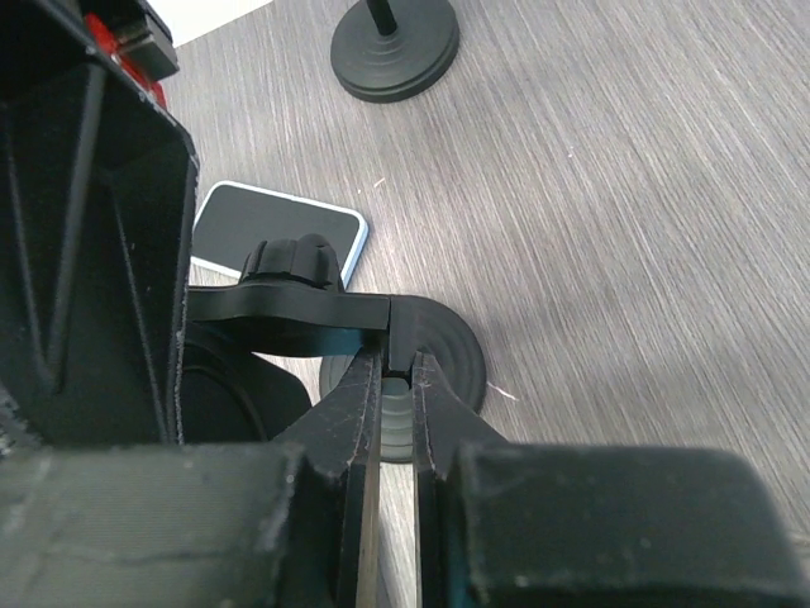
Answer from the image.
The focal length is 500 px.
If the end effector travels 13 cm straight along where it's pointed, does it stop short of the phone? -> yep
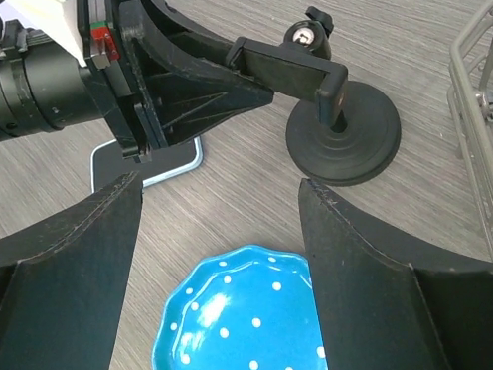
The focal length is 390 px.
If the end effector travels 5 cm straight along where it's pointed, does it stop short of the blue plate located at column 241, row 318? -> nope
